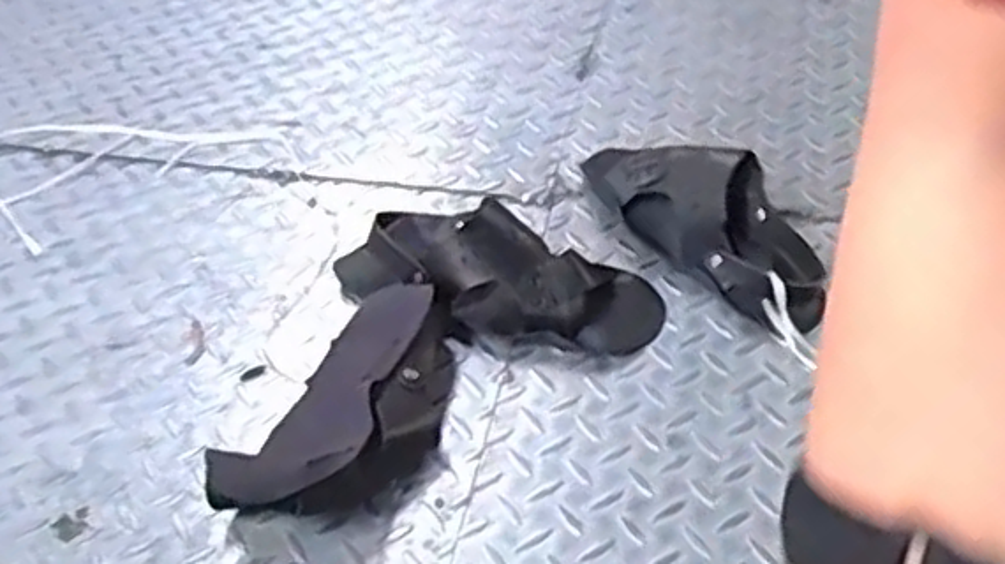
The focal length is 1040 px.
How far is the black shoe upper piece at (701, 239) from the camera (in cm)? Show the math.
Edge pixels: (601, 150), (818, 325)
Actual size: about 24.7 cm
Size in the image = sqrt((818 - 601)^2 + (325 - 150)^2) = 279 px
Depth = focal length * actual size / size in the image = 1040 * 24.7 / 279 = 92.1 cm
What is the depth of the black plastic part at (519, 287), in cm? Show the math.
Edge pixels: (353, 251), (661, 330)
Actual size: about 27.3 cm
Size in the image = sqrt((661 - 353)^2 + (330 - 251)^2) = 318 px
Depth = focal length * actual size / size in the image = 1040 * 27.3 / 318 = 89.3 cm
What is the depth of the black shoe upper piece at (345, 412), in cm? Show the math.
Edge pixels: (210, 504), (435, 289)
Actual size: about 24.0 cm
Size in the image = sqrt((435 - 210)^2 + (504 - 289)^2) = 311 px
Depth = focal length * actual size / size in the image = 1040 * 24.0 / 311 = 80.3 cm
